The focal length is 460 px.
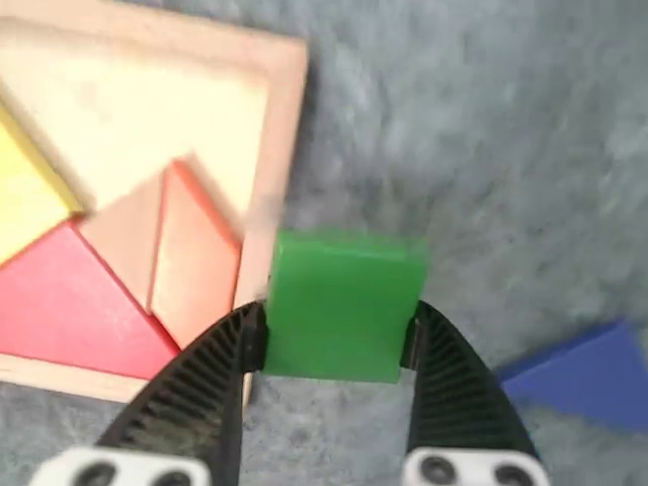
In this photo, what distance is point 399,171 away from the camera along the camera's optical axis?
5.66 inches

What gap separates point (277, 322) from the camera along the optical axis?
118 millimetres

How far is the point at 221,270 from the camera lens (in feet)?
0.474

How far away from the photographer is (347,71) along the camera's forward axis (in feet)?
0.449

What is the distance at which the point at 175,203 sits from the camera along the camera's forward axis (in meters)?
0.141

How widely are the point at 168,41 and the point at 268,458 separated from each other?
14.4 centimetres

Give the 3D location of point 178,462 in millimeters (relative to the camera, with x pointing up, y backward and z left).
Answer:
(-35, -72, 22)

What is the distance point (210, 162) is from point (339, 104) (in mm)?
44

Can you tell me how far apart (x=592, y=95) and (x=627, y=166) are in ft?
0.083

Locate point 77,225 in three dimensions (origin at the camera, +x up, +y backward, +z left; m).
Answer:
(0.004, -0.144, 0.075)

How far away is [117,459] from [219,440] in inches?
0.64

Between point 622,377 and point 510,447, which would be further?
point 622,377

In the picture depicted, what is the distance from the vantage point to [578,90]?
0.138 m

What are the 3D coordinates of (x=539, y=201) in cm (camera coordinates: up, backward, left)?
(1.1, -14.7, -7.0)

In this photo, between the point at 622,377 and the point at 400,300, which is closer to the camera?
the point at 400,300

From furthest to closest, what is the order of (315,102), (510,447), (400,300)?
1. (315,102)
2. (400,300)
3. (510,447)

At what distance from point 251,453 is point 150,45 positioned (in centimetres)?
14.1

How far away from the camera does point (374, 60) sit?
13.6 centimetres

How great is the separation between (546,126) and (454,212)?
3.7cm

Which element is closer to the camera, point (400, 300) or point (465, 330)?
point (400, 300)

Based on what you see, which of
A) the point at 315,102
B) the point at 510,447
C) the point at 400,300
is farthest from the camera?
the point at 315,102

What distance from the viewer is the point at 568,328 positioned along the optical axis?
0.157m

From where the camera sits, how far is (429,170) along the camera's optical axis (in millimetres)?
144
